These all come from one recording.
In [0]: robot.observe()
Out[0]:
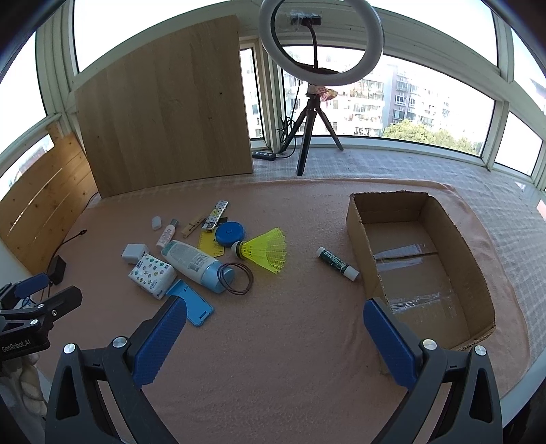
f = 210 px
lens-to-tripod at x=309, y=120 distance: 428 mm.
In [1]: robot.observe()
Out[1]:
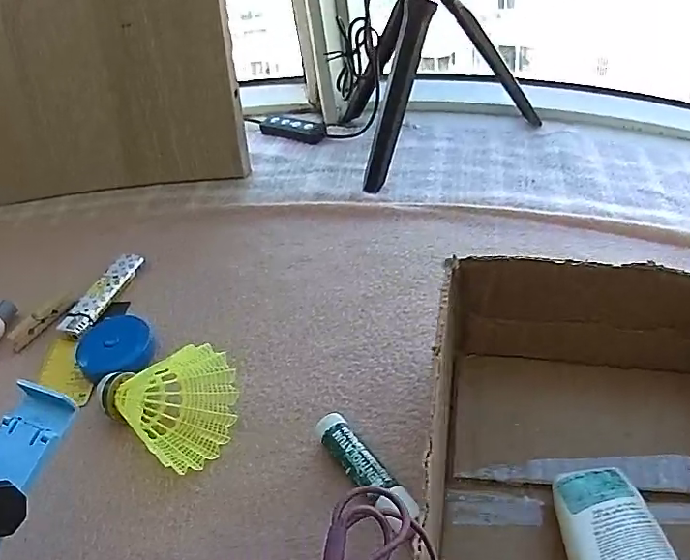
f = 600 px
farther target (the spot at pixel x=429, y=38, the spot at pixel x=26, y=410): The spot at pixel x=429, y=38.
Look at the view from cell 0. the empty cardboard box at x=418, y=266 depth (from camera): 273 mm.
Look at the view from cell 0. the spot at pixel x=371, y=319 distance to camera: 91 mm.
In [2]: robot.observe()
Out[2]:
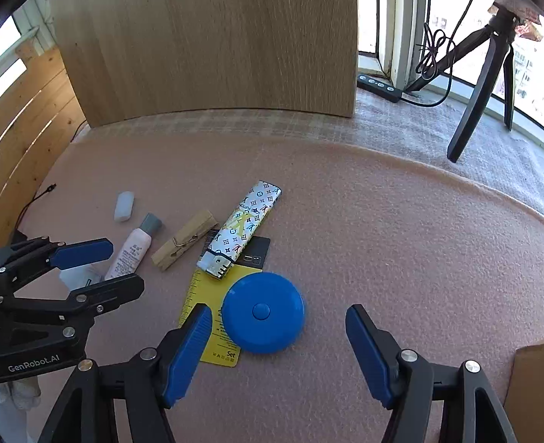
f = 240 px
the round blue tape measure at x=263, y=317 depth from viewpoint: 127 mm.
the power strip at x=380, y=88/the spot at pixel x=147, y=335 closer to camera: The spot at pixel x=147, y=335.
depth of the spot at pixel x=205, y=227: 177 mm.
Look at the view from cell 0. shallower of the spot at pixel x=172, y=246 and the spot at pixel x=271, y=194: The spot at pixel x=172, y=246.
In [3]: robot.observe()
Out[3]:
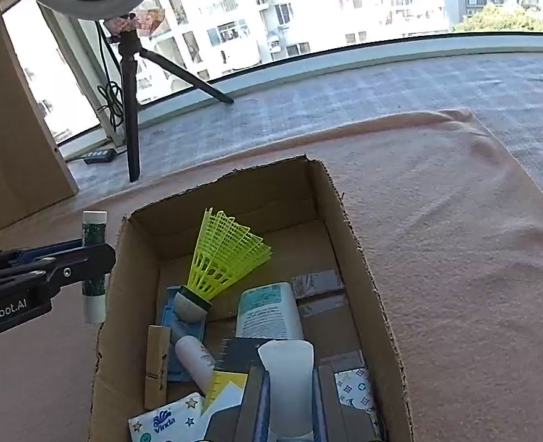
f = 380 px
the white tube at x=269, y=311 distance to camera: 239 mm.
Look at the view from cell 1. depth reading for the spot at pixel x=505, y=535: 233 mm.
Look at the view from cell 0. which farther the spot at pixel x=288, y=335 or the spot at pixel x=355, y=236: The spot at pixel x=355, y=236.
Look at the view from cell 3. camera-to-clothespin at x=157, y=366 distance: 236 mm.
